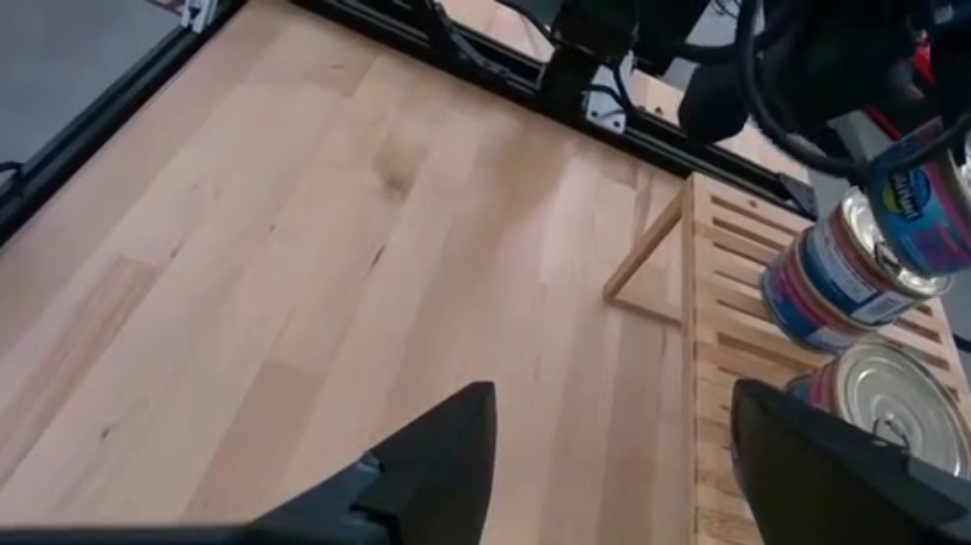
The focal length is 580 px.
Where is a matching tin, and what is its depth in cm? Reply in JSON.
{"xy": [827, 285], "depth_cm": 37.6}
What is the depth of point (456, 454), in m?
0.082
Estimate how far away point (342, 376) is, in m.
0.452
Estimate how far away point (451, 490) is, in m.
0.080
